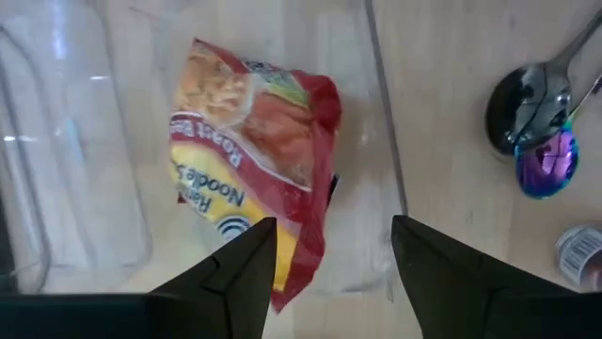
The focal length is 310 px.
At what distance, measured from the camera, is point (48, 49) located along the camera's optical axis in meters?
0.245

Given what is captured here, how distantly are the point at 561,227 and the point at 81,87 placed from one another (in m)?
0.350

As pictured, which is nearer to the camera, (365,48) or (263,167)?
(263,167)

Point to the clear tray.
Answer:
(385, 122)

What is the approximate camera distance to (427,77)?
0.581 feet

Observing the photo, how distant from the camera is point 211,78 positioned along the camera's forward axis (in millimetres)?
146

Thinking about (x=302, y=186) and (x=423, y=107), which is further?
(x=423, y=107)

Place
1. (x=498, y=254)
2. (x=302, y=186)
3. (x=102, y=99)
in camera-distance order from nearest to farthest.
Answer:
(x=302, y=186), (x=498, y=254), (x=102, y=99)

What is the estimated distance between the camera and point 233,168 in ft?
0.464

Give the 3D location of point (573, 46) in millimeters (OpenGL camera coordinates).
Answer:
(139, 65, -155)

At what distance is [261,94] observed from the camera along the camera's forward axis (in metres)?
0.132

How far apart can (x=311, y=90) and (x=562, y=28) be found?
138mm

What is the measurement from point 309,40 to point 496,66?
10.8 centimetres

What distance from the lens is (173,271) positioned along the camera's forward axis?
10.09 inches

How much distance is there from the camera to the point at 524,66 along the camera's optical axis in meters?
0.159

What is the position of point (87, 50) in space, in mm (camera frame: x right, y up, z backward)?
(-169, 96, -236)

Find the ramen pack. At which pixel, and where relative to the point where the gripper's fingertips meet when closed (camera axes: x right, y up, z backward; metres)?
(250,161), offset (-0.034, 0.024, -0.027)

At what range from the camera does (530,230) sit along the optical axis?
178mm

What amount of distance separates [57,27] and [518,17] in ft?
1.050
